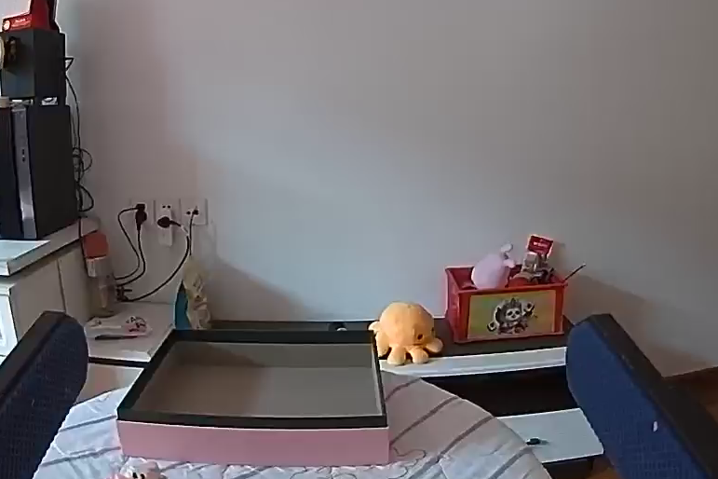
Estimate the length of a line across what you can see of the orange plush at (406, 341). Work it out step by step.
Real span: about 17.0 cm
Endpoints: (394, 302), (414, 363)
Span in the image = sqrt((414 - 394)^2 + (363 - 302)^2) = 64 px
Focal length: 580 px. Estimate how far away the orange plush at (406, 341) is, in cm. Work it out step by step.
Depth = focal length * real span / span in the image = 580 * 17.0 / 64 = 154.1 cm
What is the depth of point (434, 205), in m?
1.705
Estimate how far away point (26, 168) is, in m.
1.406
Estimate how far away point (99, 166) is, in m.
1.739
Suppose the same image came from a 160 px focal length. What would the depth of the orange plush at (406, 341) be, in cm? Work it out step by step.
Depth = focal length * real span / span in the image = 160 * 17.0 / 64 = 42.5 cm
